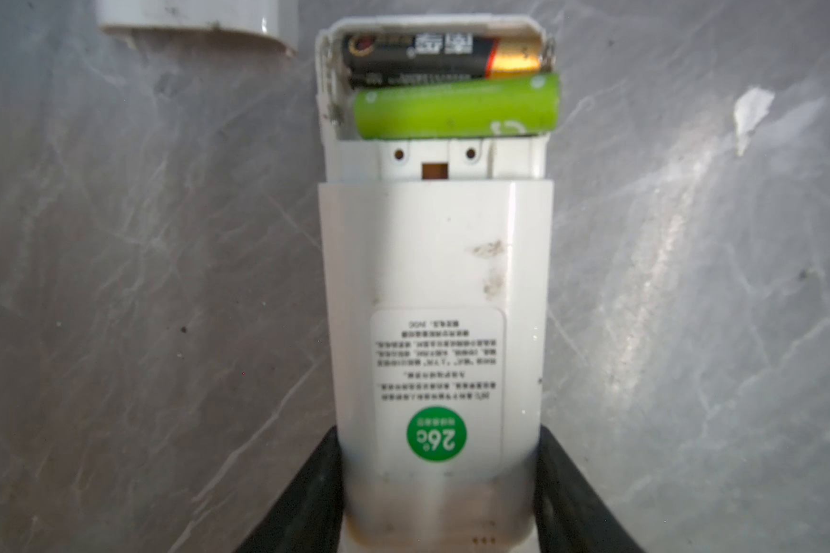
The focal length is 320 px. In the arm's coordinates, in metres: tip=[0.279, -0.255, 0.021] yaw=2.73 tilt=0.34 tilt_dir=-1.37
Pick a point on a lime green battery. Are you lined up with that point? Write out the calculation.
Lime green battery: pixel (481, 108)
Going straight down, the gripper lands at: (437, 447)
Offset right in the image ≈ 0.011 m
Offset up in the image ≈ 0.085 m
Image right, in the arm's axes = (cos(yaw), sin(yaw)) = (cos(2.73), sin(2.73)) = (-0.916, 0.400)
Image up, in the arm's axes = (-sin(yaw), cos(yaw)) = (-0.400, -0.916)
Move = offset right × image right + offset up × image up = 0.011 × (-0.916, 0.400) + 0.085 × (-0.400, -0.916) = (-0.044, -0.073) m
New position = tip + move = (0.279, -0.255) + (-0.044, -0.073) = (0.235, -0.328) m
Length of the move = √((-0.044)² + (-0.073)²) = 0.085 m
Lined up (within 0.02 m)? 0.085 ≥ 0.02, so no
